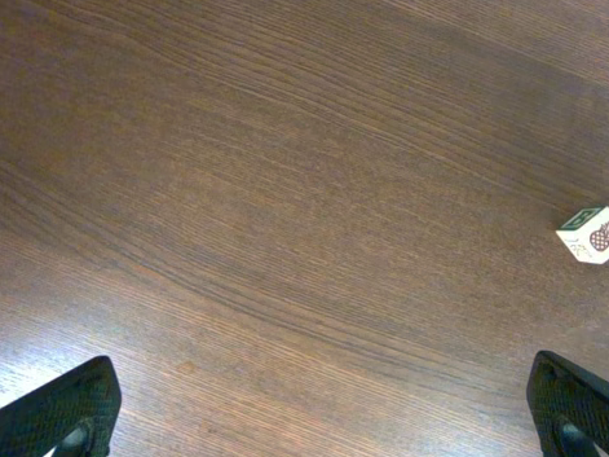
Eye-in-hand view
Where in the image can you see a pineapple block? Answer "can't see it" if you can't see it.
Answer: <595, 234>
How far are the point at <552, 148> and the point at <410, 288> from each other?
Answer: Around 6.2 inches, point to point.
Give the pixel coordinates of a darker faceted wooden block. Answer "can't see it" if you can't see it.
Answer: can't see it
